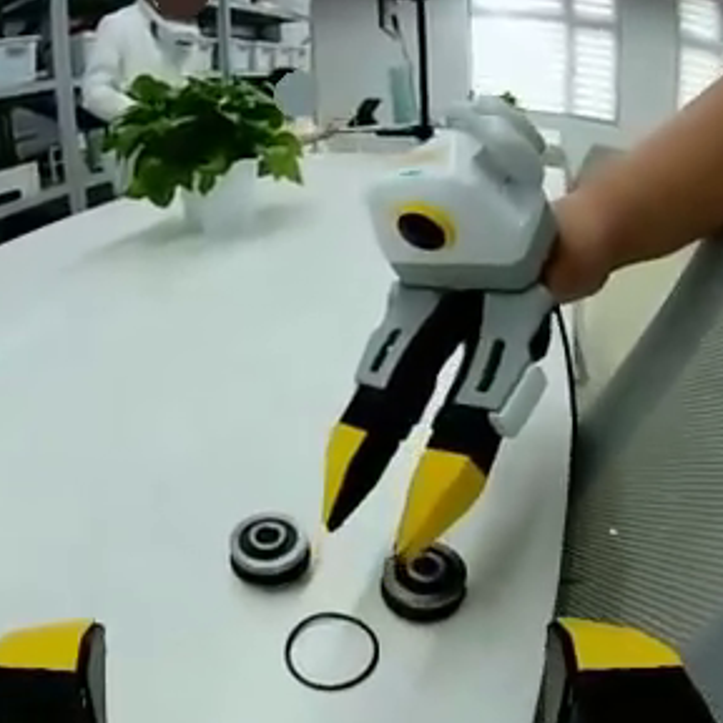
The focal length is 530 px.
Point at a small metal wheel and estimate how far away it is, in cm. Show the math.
Location: (272, 553)
Edge pixels: (229, 549), (310, 549)
Size in pixels = 310 - 229 = 81 px
Physical size: about 4.2 cm
Distance from the camera = focal length * physical size / size in pixels = 530 * 4.2 / 81 = 27.5 cm
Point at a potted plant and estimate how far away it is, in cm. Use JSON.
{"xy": [194, 139], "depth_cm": 79.1}
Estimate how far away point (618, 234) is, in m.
0.273
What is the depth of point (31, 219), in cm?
240.4
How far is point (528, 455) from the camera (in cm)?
35.3
